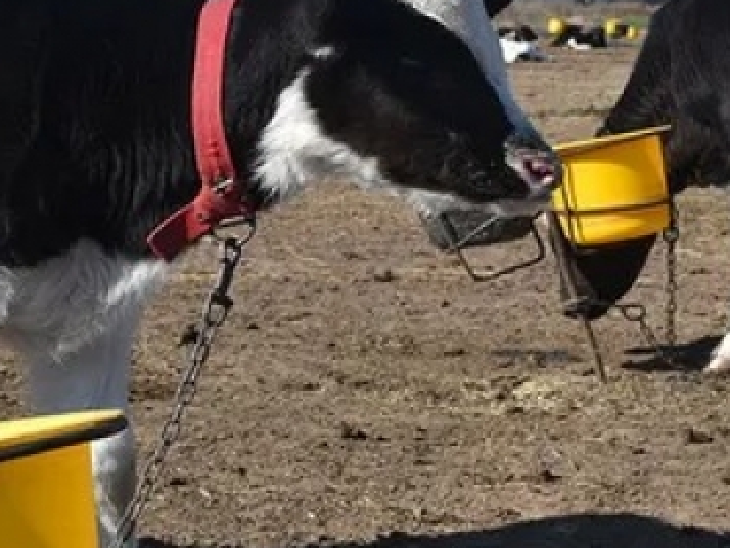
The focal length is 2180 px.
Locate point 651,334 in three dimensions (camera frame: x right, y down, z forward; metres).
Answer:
(1.36, 0.29, 10.31)

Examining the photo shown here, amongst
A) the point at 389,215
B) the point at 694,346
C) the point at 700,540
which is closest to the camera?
the point at 700,540

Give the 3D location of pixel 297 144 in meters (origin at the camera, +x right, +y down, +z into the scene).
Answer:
(-0.16, -0.30, 5.04)

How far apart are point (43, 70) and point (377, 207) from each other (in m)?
11.2

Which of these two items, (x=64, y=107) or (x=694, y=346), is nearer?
(x=64, y=107)

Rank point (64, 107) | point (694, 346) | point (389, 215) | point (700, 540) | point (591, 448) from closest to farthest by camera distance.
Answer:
point (64, 107), point (700, 540), point (591, 448), point (694, 346), point (389, 215)

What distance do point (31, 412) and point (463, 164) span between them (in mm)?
1383

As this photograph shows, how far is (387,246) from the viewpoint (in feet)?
46.5

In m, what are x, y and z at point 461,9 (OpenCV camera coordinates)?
(0.22, -0.61, 5.06)

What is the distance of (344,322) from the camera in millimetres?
11287

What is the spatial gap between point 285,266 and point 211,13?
317 inches

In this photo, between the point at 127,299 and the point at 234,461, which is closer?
the point at 127,299

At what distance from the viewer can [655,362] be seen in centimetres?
1050

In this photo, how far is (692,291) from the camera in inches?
494

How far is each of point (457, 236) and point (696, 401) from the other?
363 centimetres

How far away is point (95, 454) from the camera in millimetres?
5289

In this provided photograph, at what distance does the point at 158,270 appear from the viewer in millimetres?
5113

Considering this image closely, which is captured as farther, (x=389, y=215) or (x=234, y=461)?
(x=389, y=215)

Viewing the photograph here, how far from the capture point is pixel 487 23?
16.9 ft

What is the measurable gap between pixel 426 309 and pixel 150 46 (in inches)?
261

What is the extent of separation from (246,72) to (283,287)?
731 centimetres

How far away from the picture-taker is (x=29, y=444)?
3267 millimetres

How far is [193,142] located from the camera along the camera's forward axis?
201 inches
